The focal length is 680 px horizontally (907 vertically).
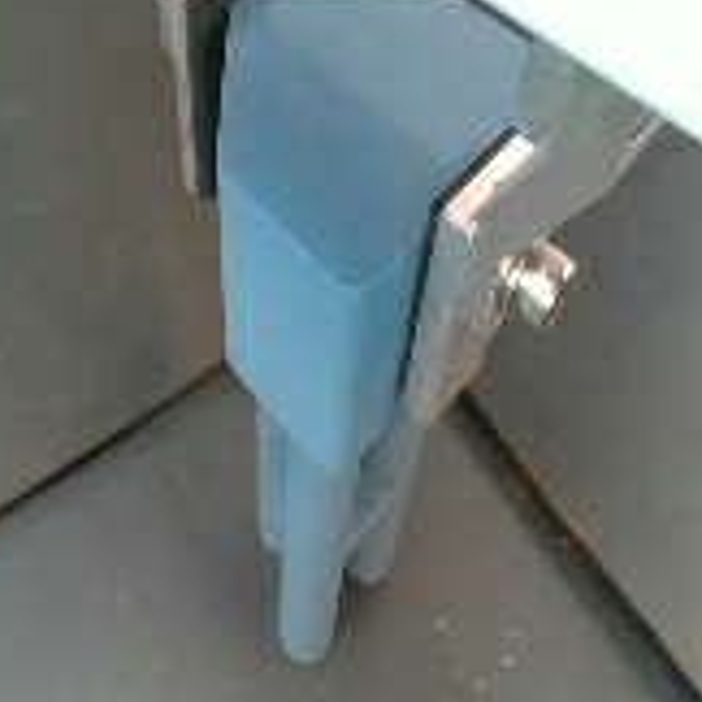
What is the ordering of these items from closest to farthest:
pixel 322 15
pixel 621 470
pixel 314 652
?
1. pixel 322 15
2. pixel 314 652
3. pixel 621 470

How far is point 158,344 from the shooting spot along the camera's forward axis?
0.257m

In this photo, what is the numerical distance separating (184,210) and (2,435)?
9.2 cm

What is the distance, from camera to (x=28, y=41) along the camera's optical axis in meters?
0.226

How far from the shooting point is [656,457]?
0.240m

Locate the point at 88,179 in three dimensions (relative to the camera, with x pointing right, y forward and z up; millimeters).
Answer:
(-95, 240, 47)

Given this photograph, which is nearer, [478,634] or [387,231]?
[387,231]

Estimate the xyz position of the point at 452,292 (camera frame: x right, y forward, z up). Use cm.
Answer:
(2.0, 13.8, 0.8)

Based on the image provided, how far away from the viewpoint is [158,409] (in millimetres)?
263

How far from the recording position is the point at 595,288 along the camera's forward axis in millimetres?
257

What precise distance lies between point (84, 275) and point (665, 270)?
205 millimetres

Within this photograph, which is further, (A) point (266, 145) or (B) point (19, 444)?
(B) point (19, 444)

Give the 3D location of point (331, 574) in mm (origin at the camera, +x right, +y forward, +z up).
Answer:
(-6, 203, -51)

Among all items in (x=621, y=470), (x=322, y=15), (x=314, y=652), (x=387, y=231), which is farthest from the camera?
(x=621, y=470)

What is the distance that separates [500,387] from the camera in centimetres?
26.8

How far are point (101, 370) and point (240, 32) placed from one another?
0.135 metres

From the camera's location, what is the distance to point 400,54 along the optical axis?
0.166 metres

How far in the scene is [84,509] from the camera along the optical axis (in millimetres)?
243

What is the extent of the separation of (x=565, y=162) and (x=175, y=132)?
17.8 cm

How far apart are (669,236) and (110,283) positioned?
0.199 m

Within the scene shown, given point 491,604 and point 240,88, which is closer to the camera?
point 240,88

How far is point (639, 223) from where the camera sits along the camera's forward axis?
253 mm

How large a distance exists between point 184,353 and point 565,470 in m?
0.147
